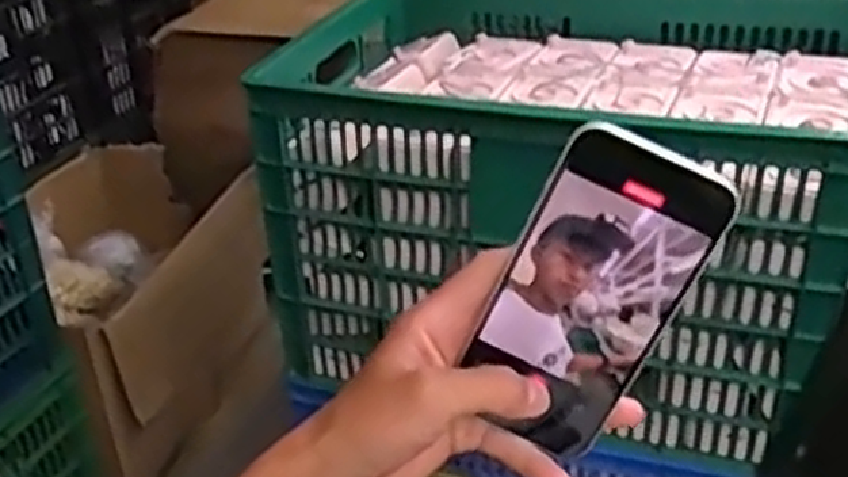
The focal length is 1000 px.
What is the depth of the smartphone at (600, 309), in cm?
42.8
